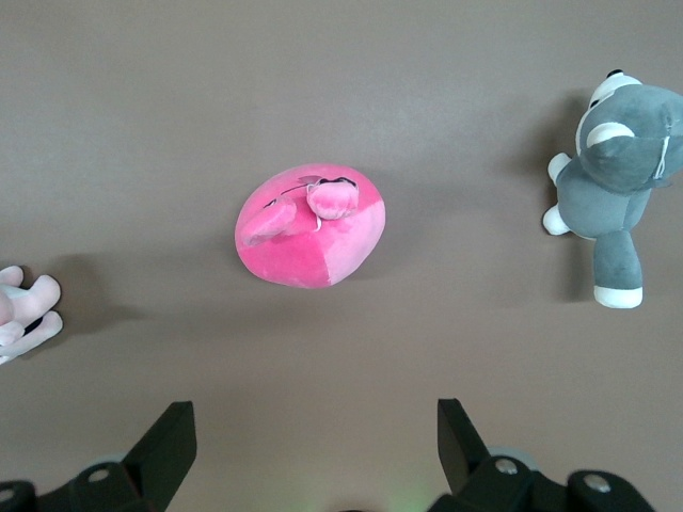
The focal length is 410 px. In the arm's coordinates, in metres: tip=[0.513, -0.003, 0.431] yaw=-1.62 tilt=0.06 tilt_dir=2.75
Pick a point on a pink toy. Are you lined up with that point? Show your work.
Pink toy: at (310, 226)
Spot straight below the gripper: (337, 263)
Gap right in the picture ≈ -0.028 m
Gap up in the picture ≈ 0.044 m
Picture right, in the arm's axes = (cos(yaw), sin(yaw)) = (cos(-1.62), sin(-1.62)) = (-0.049, -0.999)
Picture up, in the arm's axes = (-sin(yaw), cos(yaw)) = (0.999, -0.049)
Move = gap right × picture right + gap up × picture up = -0.028 × (-0.049, -0.999) + 0.044 × (0.999, -0.049) = (0.045, 0.026) m
Goal = tip + move = (0.513, -0.003) + (0.045, 0.026) = (0.558, 0.023) m
Length of the move = √(0.045² + 0.026²) = 0.052 m
Lined up (within 0.02 m)? 0.052 ≥ 0.02, so no
